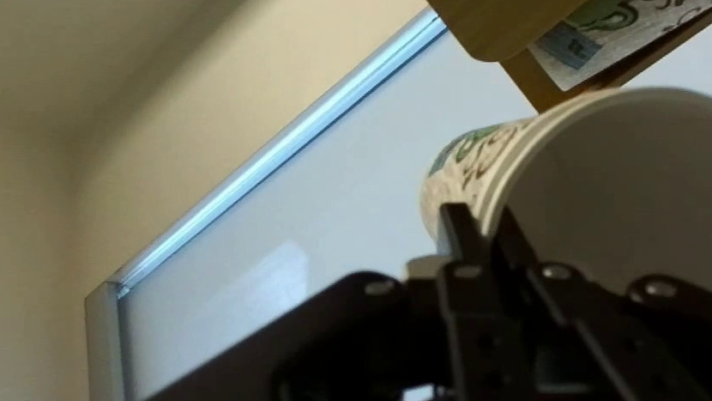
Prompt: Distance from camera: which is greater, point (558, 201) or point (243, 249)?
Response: point (243, 249)

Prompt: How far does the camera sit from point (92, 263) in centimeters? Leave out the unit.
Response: 179

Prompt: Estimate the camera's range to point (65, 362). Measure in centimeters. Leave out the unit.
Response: 161

